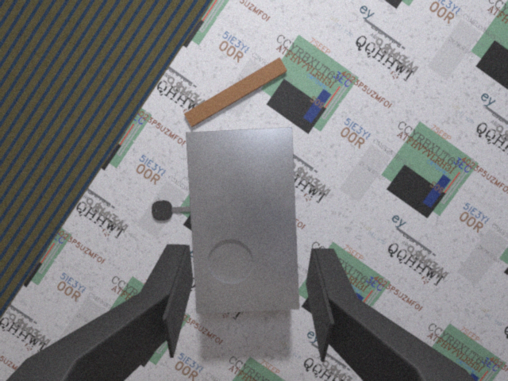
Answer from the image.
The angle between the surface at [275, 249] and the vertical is 90°.
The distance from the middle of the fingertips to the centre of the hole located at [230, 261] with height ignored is 2.2 in.
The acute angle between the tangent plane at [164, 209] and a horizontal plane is 0°.
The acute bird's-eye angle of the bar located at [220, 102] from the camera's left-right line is 30°.
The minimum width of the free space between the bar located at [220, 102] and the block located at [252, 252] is 0.8 in.
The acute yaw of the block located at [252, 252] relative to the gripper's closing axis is 86°.
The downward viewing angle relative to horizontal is 87°.
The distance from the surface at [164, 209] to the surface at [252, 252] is 5.3 in.
